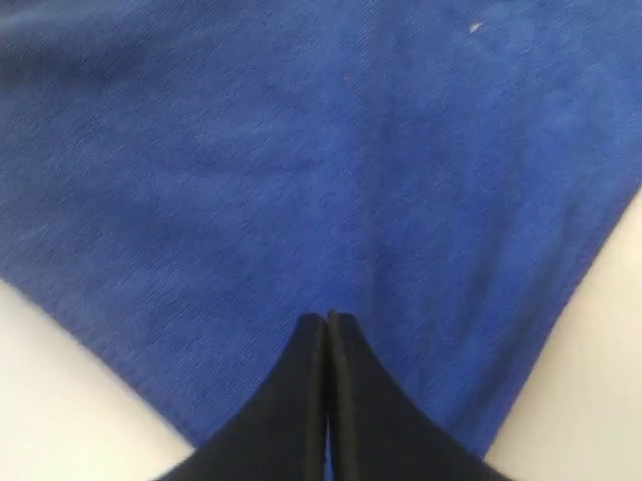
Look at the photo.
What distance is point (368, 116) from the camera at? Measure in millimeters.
207

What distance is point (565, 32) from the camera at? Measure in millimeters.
229

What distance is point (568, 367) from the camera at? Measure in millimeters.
197

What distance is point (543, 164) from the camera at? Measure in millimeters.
212

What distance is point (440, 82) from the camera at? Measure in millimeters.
219

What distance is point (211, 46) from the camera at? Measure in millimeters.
210

